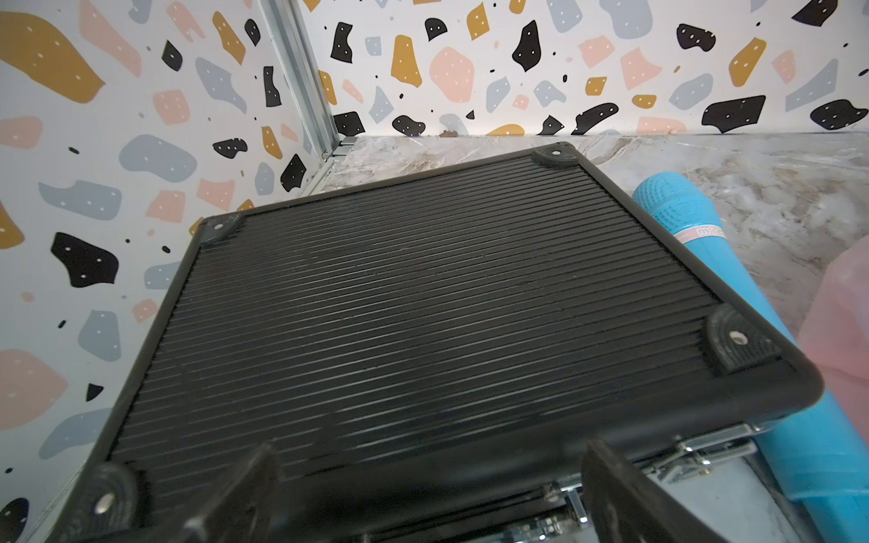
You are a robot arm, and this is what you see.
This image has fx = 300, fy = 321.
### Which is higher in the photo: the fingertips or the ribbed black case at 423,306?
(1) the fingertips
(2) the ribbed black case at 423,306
(2) the ribbed black case at 423,306

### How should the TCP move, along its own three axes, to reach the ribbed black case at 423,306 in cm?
Left by 0.3 cm, up by 0.9 cm, forward by 6.8 cm.

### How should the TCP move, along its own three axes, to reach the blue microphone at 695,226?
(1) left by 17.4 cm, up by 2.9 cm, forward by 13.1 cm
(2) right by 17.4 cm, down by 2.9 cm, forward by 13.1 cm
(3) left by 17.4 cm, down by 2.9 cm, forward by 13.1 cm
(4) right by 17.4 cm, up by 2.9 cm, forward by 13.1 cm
(4) right by 17.4 cm, up by 2.9 cm, forward by 13.1 cm

